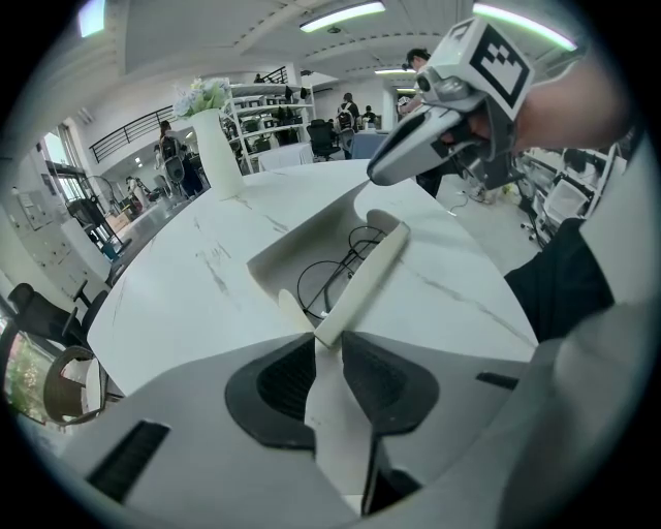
At what distance from the camera does the spot at pixel (x=313, y=225) appear in centimetres? Roughly is fine.
It's about 18 cm away.
Tell me the distance between the camera and the spot at pixel (x=266, y=241). [centimetres] Roughly is fine.
Around 21 cm.
Need depth of the spot at pixel (x=277, y=299) from the camera. [centimetres] Roughly is fine.
The camera is 14 cm from the spot at pixel (x=277, y=299).
